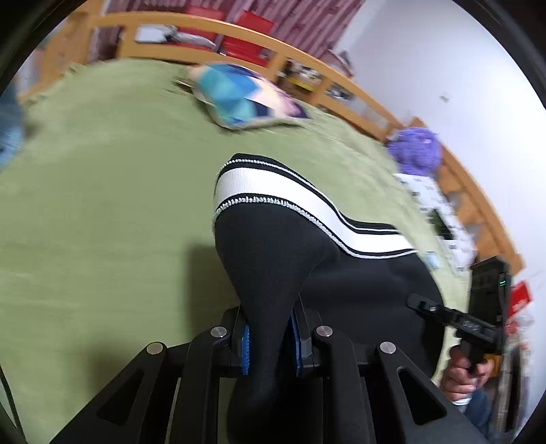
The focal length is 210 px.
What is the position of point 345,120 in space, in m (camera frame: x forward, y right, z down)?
(1.050, 0.447, -0.695)

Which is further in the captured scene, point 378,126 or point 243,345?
point 378,126

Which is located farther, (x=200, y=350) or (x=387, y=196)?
(x=387, y=196)

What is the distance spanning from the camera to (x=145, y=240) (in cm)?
21.3

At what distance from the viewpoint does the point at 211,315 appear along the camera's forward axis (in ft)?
0.661

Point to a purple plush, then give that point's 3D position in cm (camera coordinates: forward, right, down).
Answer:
(416, 146), at (102.4, 94.8, -58.7)

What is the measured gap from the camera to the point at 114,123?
11.41 inches

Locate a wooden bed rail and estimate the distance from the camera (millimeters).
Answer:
(324, 69), 744 millimeters

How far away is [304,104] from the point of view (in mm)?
855

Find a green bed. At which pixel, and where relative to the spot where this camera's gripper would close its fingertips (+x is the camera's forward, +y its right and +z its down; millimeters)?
(103,205), offset (75, -214, -75)

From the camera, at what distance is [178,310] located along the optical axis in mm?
188

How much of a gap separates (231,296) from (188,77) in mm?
619

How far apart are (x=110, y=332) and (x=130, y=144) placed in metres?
0.302

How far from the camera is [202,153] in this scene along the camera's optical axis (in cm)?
34.7

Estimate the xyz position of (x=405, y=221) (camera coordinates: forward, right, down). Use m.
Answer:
(0.636, 0.483, -0.056)

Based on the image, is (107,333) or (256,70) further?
(256,70)

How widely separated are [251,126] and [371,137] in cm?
110.6

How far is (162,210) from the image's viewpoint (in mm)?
245

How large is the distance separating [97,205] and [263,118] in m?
0.428

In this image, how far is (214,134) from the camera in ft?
1.307
